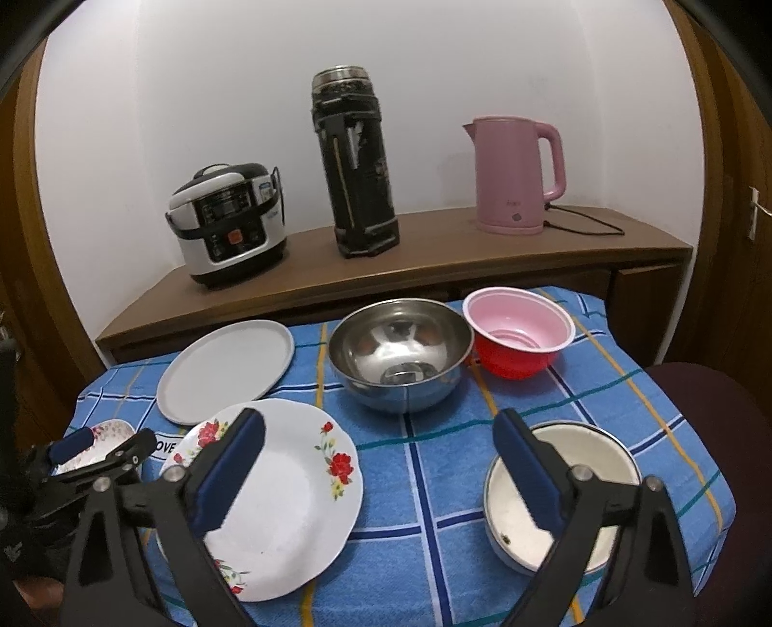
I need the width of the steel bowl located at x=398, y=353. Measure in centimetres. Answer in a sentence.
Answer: The width across the steel bowl located at x=398, y=353 works out to 12.0 centimetres.
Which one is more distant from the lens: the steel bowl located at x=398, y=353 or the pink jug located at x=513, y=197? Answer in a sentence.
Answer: Ranking the steel bowl located at x=398, y=353 and the pink jug located at x=513, y=197 by depth, the farther comes out as the pink jug.
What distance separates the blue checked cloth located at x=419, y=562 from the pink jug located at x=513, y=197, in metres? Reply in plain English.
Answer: Straight-line distance, the blue checked cloth located at x=419, y=562 to the pink jug located at x=513, y=197: 0.549 metres.
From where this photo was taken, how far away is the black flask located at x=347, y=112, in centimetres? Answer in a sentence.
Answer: The black flask located at x=347, y=112 appears at a camera distance of 35.0 centimetres.
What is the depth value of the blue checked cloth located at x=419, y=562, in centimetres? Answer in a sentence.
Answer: The blue checked cloth located at x=419, y=562 appears at a camera distance of 14.1 centimetres.
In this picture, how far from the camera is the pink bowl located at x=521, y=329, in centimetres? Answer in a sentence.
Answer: The pink bowl located at x=521, y=329 lies at roughly 30.4 centimetres from the camera.
